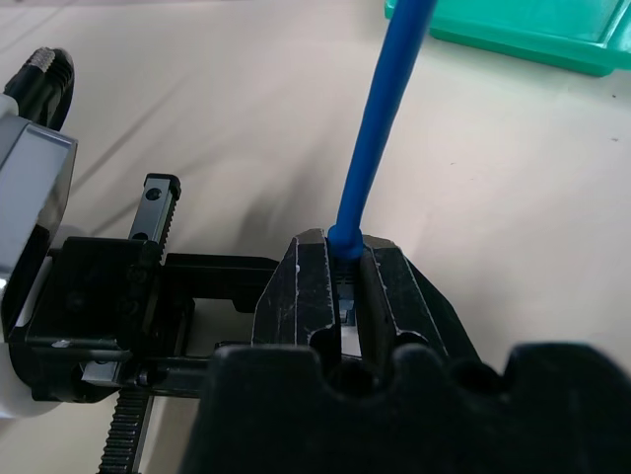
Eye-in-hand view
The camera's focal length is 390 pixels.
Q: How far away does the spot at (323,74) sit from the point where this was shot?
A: ~22.6 cm
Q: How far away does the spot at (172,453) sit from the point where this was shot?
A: ~13.6 cm
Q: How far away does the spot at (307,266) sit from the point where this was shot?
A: ~8.0 cm
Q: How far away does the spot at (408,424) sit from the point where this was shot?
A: ~5.0 cm
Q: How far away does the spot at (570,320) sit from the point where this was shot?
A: ~12.3 cm
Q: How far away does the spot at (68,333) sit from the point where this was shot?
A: ~12.2 cm
